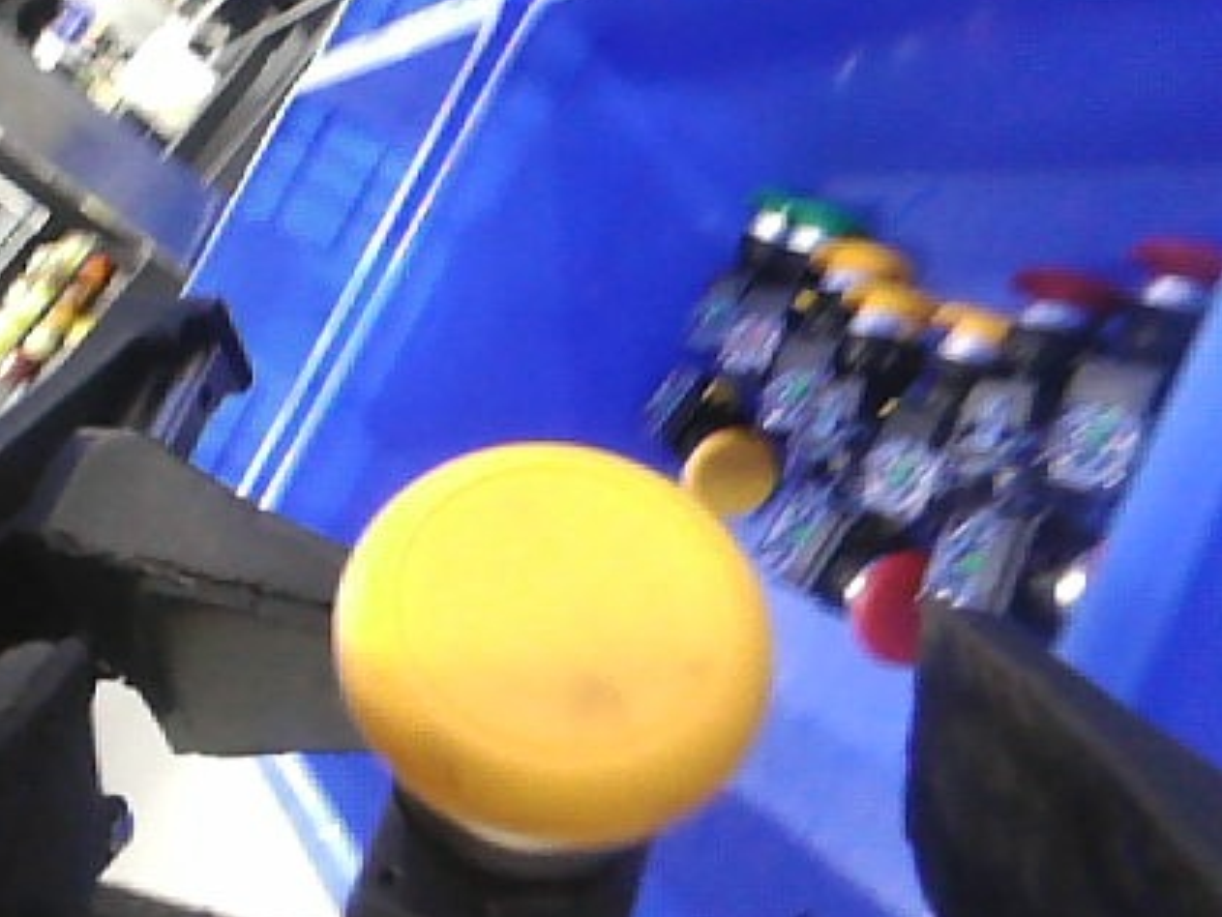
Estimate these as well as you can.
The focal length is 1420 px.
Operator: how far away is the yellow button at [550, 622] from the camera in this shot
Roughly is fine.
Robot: 12 centimeters
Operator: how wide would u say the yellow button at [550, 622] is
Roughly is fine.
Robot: 4 centimeters
